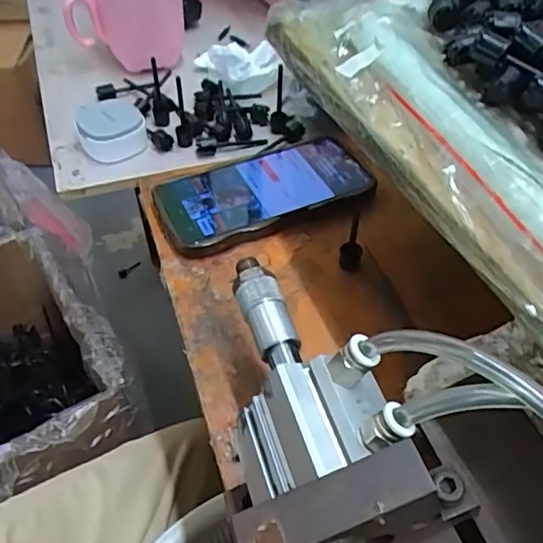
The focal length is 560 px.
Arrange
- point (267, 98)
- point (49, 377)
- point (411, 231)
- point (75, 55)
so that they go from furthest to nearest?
1. point (49, 377)
2. point (75, 55)
3. point (267, 98)
4. point (411, 231)

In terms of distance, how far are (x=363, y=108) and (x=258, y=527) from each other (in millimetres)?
208

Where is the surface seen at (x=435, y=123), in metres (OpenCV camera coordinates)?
(0.078, -0.070, 0.264)

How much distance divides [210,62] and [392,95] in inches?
11.91

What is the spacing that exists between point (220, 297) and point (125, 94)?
25.6cm

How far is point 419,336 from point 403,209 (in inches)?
8.99

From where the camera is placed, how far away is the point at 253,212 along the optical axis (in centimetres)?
41.2

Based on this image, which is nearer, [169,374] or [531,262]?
[531,262]

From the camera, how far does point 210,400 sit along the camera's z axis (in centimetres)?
33.1

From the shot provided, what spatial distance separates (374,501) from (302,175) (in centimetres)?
29.1

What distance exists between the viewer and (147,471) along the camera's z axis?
479 millimetres

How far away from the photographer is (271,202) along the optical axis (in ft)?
1.38

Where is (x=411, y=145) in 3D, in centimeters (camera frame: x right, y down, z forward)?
(6.6, -6.0, 26.4)

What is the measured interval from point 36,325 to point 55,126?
48.8cm

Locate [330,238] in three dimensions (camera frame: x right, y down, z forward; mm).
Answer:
(44, -24, 410)

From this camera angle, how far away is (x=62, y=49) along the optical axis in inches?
23.64

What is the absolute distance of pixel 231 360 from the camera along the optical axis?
345mm

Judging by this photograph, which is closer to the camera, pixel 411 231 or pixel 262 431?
pixel 262 431

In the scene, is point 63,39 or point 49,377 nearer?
point 63,39

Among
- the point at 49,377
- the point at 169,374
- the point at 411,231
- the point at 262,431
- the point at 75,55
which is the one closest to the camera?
the point at 262,431

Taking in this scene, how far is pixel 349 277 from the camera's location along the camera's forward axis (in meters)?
0.40

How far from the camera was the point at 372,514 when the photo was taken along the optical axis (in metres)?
0.19

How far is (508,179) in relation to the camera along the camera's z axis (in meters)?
0.23
